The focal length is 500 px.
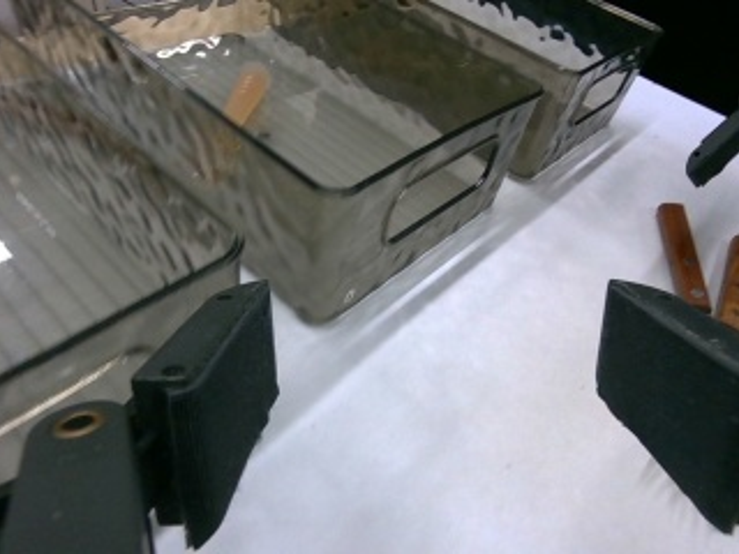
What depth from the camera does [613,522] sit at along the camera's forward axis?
0.18 m

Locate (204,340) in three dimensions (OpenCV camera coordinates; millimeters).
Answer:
(-25, 10, 78)

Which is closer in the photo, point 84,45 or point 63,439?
point 63,439

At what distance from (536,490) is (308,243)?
127 millimetres

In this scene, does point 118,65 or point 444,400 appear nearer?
point 444,400

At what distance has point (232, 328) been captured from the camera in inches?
3.21

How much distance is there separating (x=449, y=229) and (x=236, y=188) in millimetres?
114

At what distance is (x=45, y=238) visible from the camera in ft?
0.76

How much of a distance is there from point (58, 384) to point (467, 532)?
0.14 m

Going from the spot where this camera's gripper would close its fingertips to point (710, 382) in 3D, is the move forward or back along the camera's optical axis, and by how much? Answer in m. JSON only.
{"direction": "back", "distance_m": 0.042}

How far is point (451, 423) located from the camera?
0.657 ft

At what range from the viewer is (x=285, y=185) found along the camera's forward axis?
0.591 ft

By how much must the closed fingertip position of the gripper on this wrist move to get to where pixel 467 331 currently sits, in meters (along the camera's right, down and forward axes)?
(0.031, 0.018, 0.121)

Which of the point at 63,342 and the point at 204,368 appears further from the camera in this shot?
the point at 63,342

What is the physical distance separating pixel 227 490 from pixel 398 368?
14.0 centimetres

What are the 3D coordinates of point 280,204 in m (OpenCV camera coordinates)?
(-0.033, -0.027, 0.190)

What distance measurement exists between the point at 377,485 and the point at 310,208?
102 millimetres

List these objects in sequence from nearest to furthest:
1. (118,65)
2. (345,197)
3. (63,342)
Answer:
(63,342) → (345,197) → (118,65)

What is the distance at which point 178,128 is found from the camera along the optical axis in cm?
21.7

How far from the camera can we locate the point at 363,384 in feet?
0.68

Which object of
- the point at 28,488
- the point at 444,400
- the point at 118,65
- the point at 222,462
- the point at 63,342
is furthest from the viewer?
the point at 118,65

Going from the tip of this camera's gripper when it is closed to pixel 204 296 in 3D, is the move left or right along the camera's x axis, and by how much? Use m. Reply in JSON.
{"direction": "left", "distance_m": 0.061}

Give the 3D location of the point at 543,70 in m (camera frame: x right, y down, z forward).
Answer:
(0.099, -0.117, 0.277)

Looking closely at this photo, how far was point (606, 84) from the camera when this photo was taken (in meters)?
0.32

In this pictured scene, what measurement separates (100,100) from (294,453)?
20.5 centimetres

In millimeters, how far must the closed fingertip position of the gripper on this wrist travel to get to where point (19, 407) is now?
96

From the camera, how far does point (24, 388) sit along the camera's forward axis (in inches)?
4.44
